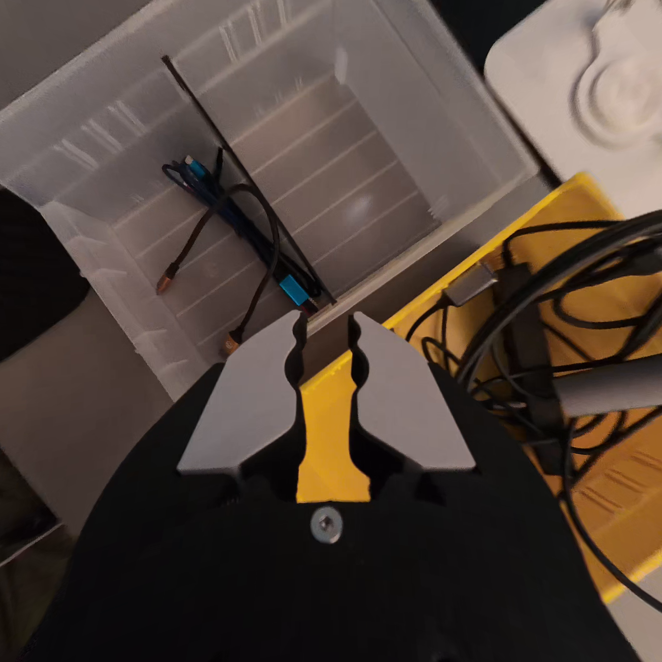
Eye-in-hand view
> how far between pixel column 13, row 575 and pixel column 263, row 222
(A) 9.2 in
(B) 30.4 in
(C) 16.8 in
C
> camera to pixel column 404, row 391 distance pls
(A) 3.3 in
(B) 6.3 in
A
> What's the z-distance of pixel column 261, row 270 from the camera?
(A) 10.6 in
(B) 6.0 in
A
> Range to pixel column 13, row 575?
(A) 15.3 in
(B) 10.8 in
B
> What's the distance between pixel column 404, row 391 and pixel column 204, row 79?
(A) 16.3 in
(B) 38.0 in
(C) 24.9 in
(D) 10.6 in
D
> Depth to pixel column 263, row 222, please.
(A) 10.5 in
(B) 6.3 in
A
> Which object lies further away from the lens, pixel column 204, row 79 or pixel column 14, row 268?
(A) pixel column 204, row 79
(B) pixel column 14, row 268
B
